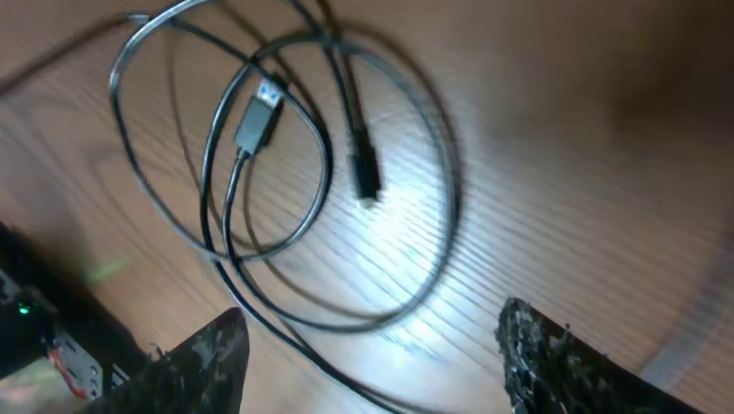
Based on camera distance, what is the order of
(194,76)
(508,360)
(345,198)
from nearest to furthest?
(508,360), (345,198), (194,76)

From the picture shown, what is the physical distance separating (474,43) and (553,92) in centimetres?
3.5

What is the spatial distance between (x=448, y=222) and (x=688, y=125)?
91 millimetres

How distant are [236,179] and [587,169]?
0.591 ft

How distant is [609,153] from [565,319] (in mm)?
72

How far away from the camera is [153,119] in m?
0.239

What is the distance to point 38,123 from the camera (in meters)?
0.303

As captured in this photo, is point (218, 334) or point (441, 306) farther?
point (441, 306)

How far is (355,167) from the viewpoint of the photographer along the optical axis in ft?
0.597

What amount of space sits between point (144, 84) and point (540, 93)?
230 mm

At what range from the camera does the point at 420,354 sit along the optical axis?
20.0 centimetres

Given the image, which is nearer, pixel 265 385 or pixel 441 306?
pixel 441 306

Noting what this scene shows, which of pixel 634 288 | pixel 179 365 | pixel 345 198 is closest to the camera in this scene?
pixel 179 365

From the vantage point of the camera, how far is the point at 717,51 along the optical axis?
0.380 feet

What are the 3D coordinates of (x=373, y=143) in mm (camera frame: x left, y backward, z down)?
(-3, -176, -30)

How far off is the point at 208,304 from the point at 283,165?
0.448 feet

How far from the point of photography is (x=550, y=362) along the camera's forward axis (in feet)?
0.228

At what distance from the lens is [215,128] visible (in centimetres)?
21.6

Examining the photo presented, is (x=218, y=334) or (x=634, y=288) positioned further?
(x=634, y=288)

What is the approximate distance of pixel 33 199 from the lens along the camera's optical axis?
34.7 cm

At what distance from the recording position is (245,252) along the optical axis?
0.238 m

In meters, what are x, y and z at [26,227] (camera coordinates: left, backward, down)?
(0.344, -0.371, 0.020)

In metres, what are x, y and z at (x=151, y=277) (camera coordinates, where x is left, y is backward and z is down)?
(0.173, -0.296, 0.057)
